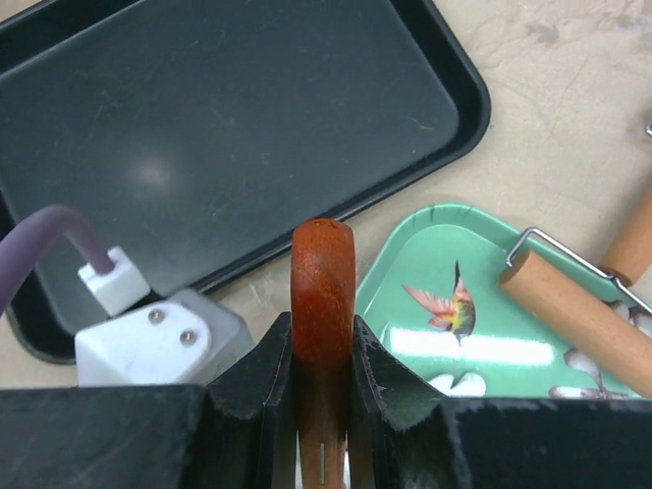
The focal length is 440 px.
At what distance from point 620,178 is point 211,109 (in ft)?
0.936

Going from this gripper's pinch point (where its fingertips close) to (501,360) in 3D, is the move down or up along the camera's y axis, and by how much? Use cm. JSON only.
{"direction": "down", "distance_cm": 4.5}

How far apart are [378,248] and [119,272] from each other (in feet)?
0.559

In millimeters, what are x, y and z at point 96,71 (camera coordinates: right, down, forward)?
(-170, -128, 328)

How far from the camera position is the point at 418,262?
0.950ft

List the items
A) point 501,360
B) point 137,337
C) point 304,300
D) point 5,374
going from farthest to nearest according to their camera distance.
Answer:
1. point 5,374
2. point 501,360
3. point 137,337
4. point 304,300

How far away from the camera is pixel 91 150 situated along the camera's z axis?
0.320m

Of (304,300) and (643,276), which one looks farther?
(643,276)

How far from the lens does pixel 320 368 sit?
0.338ft

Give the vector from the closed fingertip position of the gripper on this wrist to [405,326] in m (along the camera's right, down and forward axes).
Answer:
(0.052, 0.025, 0.137)

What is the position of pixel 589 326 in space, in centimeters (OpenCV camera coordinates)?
(15.0, 4.7, 24.8)

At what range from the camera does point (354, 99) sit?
0.311 metres

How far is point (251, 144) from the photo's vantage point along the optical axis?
0.312 metres

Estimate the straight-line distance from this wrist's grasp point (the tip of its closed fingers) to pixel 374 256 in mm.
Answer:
152

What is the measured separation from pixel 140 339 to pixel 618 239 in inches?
10.47

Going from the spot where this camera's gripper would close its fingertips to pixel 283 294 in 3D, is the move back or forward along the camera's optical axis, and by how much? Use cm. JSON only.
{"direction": "forward", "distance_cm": 14.9}

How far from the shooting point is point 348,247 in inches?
4.07

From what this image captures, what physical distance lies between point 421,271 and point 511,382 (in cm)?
8.9

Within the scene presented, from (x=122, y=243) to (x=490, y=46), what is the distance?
0.293 m

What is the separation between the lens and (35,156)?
32.2 cm

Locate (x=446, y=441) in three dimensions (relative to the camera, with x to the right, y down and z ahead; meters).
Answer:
(0.009, 0.015, 0.033)

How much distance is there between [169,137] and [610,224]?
1.009ft

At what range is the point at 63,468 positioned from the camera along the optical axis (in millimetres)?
30

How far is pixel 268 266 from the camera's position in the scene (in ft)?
0.984

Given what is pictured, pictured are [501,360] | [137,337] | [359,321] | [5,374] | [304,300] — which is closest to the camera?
[304,300]

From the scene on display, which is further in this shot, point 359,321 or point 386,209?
point 386,209
